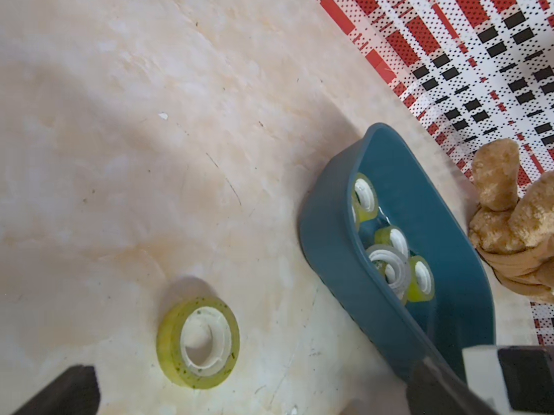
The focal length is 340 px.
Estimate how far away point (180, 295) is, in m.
0.21
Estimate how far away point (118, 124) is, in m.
0.22
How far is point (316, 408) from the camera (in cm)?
26.0
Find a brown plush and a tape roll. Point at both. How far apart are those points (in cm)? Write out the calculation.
Brown plush: at (533, 255), depth ≈ 51.8 cm
Tape roll: at (198, 337), depth ≈ 21.4 cm
Difference in the image plane ≈ 46.7 cm
Depth difference = 51.8 - 21.4 = 30.4 cm
Total distance = sqrt(difference in the image plane^2 + depth difference^2) = sqrt(46.7^2 + 30.4^2) = 55.7 cm
